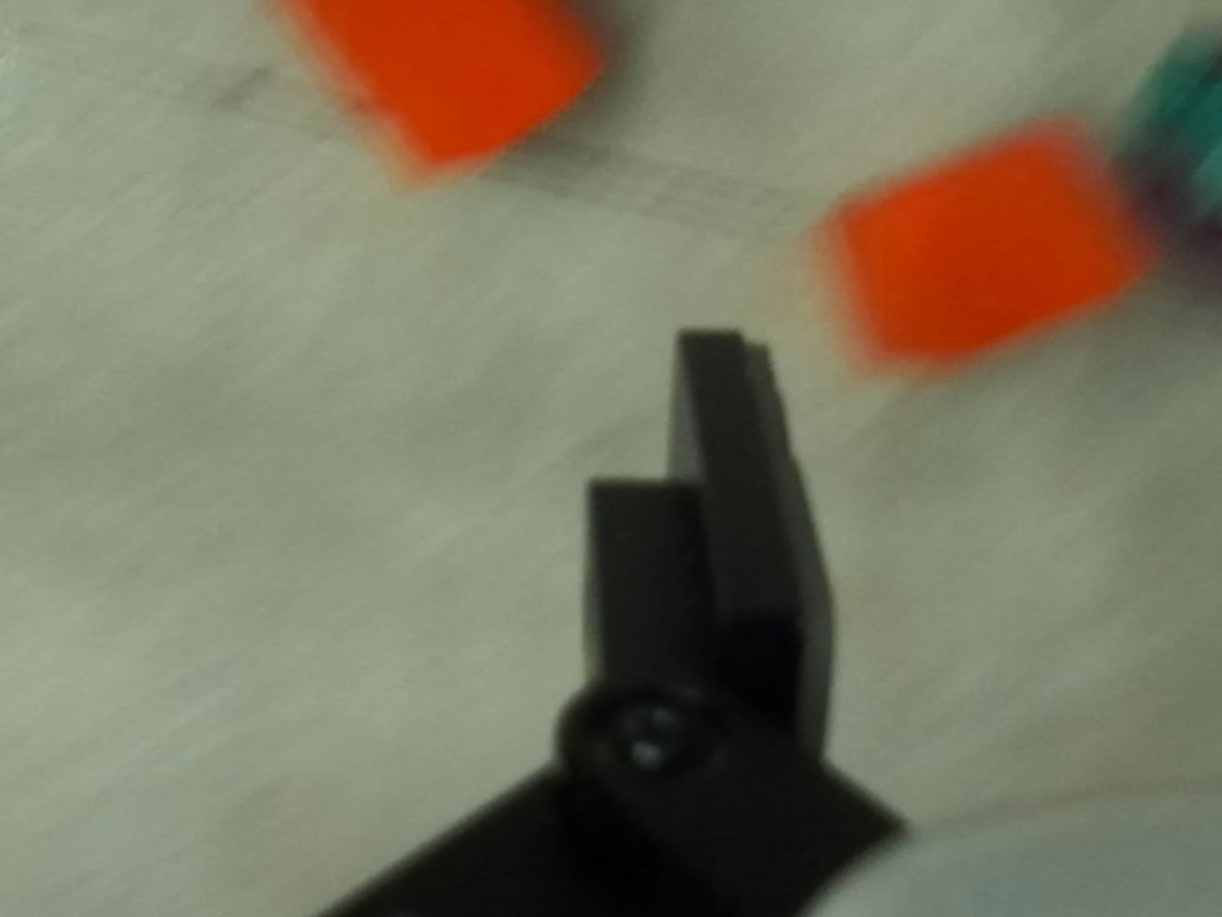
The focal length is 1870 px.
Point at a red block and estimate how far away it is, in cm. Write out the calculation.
Position in the image: (988, 247)
Edges: (944, 160), (1018, 337)
Apparent size = √((1018 - 944)² + (337 - 160)²) = 192 px
Actual size ≈ 3.2 cm
Depth = focal length × actual size / apparent size = 1870 × 3.2 / 192 = 31.2 cm
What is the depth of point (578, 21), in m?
0.320
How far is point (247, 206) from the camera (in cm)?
31.9
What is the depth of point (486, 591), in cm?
35.3
